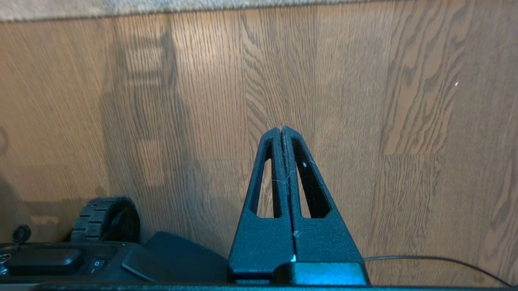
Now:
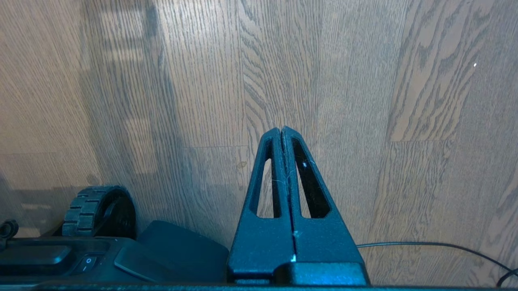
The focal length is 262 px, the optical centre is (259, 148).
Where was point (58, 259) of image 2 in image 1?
[68, 261]
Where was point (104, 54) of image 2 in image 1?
[120, 74]
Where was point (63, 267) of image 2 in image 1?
[73, 268]
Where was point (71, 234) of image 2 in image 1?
[79, 241]
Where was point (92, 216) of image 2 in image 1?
[100, 223]
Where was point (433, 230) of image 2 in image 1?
[430, 244]
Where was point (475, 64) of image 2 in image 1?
[456, 84]
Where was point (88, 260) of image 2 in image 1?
[96, 263]
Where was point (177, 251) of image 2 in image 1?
[179, 261]
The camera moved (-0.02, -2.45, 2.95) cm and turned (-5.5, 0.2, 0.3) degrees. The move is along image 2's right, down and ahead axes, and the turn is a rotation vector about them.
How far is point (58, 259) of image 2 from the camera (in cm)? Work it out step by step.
Same point in image 1: (68, 261)
Lens distortion: small
With the camera's turn undone = (68, 261) rotated by (5.5, -0.2, -0.3) degrees = (74, 233)
Disparity in y = 233 − 259 = -26 px
Pixels from centre = 233 − 148 = 85 px
Depth = (focal length × move down − pixels from centre × move ahead) ÷ disparity = (262 × (-2.45) − 85 × 2.95) ÷ (-26) = (-641.9 − 250.75) ÷ (-26) = -892.65 ÷ (-26) = 34.3 cm
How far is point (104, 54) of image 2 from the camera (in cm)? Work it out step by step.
Same point in image 1: (120, 74)
Lens distortion: small
With the camera's turn undone = (120, 74) rotated by (5.5, -0.2, -0.3) degrees = (114, 47)
Disparity in x = 114 − 104 = 10 px
Pixels from centre = 114 − 259 = -145 px
Depth = (focal length × move right − pixels from centre × move ahead) ÷ disparity = (262 × (-0.02) − (-145) × 2.95) ÷ 10 = (-5.24 − (-427.75)) ÷ 10 = 422.51 ÷ 10 = 42.3 cm
